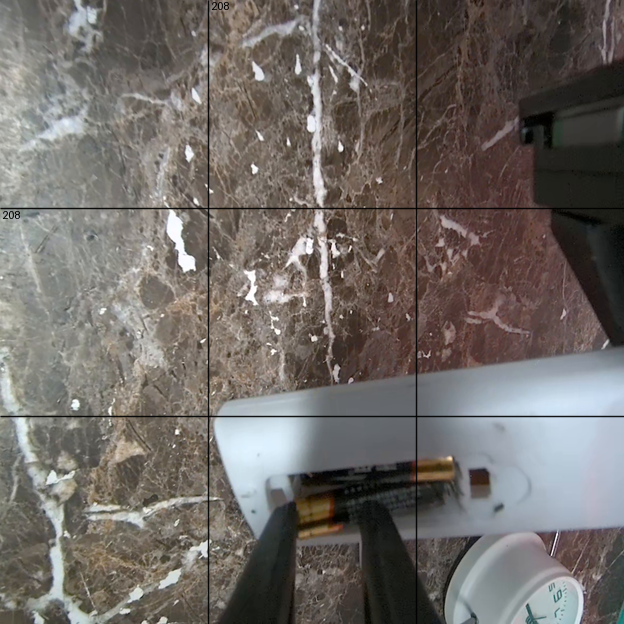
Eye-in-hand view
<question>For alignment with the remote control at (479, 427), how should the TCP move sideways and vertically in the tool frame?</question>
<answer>3.6cm right, 3.2cm up.</answer>
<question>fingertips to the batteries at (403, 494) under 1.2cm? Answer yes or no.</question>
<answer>No.</answer>
